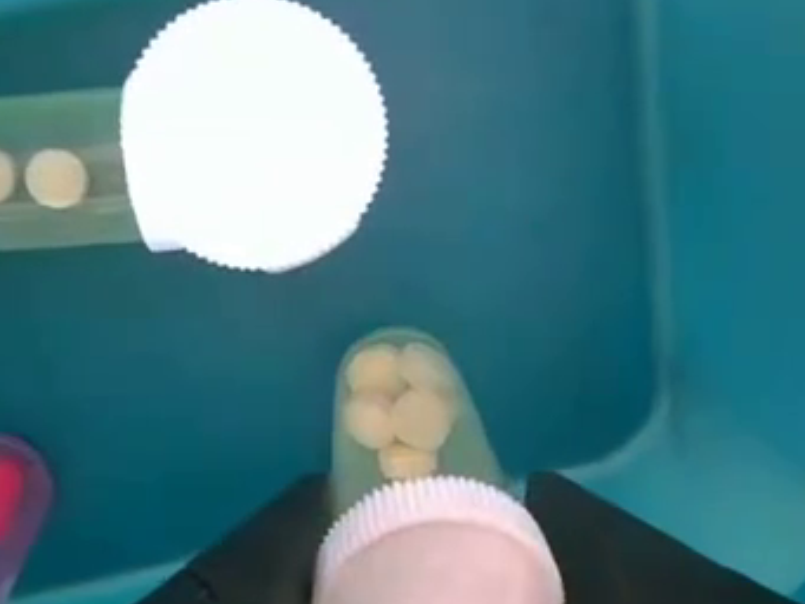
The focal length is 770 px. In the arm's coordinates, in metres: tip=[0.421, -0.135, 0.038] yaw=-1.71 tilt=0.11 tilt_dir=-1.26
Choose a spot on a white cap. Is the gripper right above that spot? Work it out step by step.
White cap: pixel (440, 586)
Going straight down, the gripper lands at: (435, 500)
Error right in the picture ≈ -0.003 m
Error up in the picture ≈ 0.003 m
Picture right, in the arm's axes = (cos(yaw), sin(yaw)) = (cos(-1.71), sin(-1.71)) = (-0.139, -0.990)
Picture up, in the arm's axes = (-sin(yaw), cos(yaw)) = (0.990, -0.139)
Move = error right × picture right + error up × picture up = -0.003 × (-0.139, -0.990) + 0.003 × (0.990, -0.139) = (0.003, 0.003) m
Goal = tip + move = (0.421, -0.135) + (0.003, 0.003) = (0.424, -0.132) m
Length of the move = √(0.003² + 0.003²) = 0.004 m
Lined up (within 0.02 m)? 0.004 < 0.02, so yes
